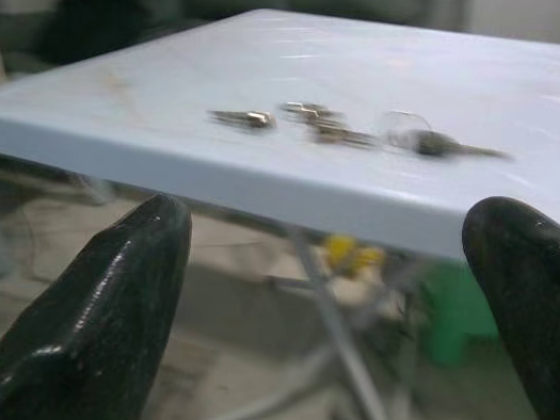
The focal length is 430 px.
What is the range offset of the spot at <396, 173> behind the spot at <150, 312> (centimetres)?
23.0 centimetres, approximately.

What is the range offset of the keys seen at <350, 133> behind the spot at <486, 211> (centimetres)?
27.7 centimetres, approximately.

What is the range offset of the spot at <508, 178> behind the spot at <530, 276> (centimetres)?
23.2 centimetres, approximately.

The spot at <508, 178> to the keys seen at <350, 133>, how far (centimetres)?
Around 12.9 centimetres, point to point.

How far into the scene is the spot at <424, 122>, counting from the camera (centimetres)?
It's 39.9 centimetres away.

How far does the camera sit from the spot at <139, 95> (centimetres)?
Around 43.6 centimetres.

